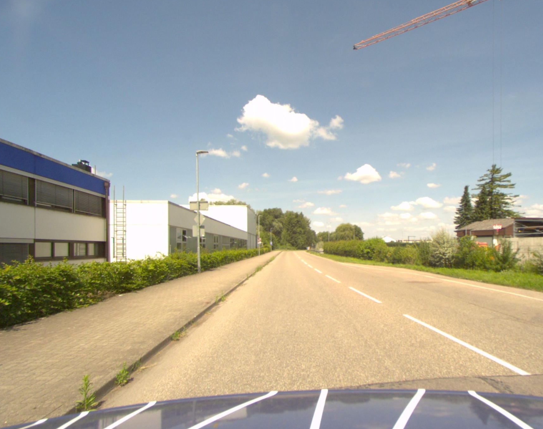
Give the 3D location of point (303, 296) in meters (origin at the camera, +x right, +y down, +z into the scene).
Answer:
(1.09, 2.72, 9.20)

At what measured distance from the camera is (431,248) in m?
17.9

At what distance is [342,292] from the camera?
973 cm

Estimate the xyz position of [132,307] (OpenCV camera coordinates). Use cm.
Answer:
(-347, 246, 800)

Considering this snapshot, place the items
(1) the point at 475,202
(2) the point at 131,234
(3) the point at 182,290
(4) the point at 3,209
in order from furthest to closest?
(1) the point at 475,202
(2) the point at 131,234
(4) the point at 3,209
(3) the point at 182,290

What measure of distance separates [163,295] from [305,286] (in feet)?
16.5

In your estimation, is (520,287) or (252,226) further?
(252,226)

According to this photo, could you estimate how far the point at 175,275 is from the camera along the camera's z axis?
13595 millimetres

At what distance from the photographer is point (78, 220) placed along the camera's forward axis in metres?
17.7

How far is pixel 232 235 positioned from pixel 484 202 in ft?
166

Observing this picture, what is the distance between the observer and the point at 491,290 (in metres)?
9.47

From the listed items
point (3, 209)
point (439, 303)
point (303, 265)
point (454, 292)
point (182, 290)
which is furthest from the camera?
point (303, 265)

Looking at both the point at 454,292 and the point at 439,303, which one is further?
the point at 454,292

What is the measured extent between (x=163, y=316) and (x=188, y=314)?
51 cm

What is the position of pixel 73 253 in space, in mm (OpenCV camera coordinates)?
(-10240, 2217, 17484)

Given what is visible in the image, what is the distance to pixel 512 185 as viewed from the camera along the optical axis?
5351 centimetres

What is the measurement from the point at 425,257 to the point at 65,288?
2074cm

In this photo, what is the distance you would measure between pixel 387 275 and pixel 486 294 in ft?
22.3

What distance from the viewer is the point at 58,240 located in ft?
53.2

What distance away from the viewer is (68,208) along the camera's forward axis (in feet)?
56.7

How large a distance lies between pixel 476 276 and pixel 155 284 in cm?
1442

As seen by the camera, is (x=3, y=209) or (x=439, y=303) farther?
(x=3, y=209)

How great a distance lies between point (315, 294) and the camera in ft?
31.0
